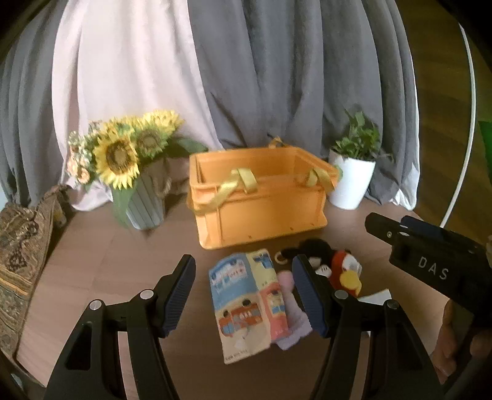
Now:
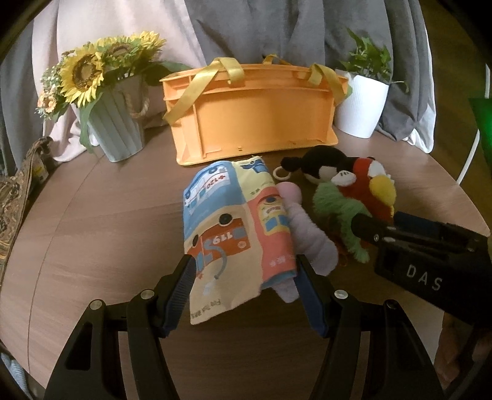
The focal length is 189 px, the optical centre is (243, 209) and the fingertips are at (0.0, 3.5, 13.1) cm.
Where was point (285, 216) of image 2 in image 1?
[283, 305]
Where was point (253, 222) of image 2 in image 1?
[264, 306]
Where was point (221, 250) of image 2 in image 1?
[245, 322]
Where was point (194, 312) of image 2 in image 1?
[227, 356]
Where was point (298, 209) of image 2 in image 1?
[291, 298]
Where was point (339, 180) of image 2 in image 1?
[320, 273]
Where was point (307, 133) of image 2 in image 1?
[303, 219]
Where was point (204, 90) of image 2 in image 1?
[227, 197]
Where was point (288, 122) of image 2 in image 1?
[288, 214]
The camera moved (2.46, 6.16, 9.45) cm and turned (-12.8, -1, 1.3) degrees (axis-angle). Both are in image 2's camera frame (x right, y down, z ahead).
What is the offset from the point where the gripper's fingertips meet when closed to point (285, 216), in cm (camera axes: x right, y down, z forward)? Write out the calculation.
Match in image 1: (283, 305)
Lens distortion: too large to triangulate
Depth ~ 13.0 cm
Right of the camera = (x - centre x) * depth / focal length = (285 - 243) * 13.0 / 189 = 2.9 cm
Down from the camera = (y - centre y) * depth / focal length = (216 - 209) * 13.0 / 189 = 0.5 cm
Offset = (right, down, depth) - fingertips = (2.9, 0.5, 13.0) - (0.0, 3.5, 13.1) = (2.9, -3.0, -0.1) cm
Between the fingers? no
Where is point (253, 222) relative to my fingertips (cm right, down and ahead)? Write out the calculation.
Match in image 1: (264, 306)
Lens distortion: too large to triangulate
Depth ~ 14.0 cm
Right of the camera = (x - centre x) * depth / focal length = (253 - 243) * 14.0 / 189 = 0.7 cm
Down from the camera = (y - centre y) * depth / focal length = (222 - 209) * 14.0 / 189 = 1.0 cm
Offset = (right, down, depth) - fingertips = (0.7, 1.0, 14.0) - (0.0, 3.5, 13.1) = (0.7, -2.5, 0.9) cm
Between the fingers? no
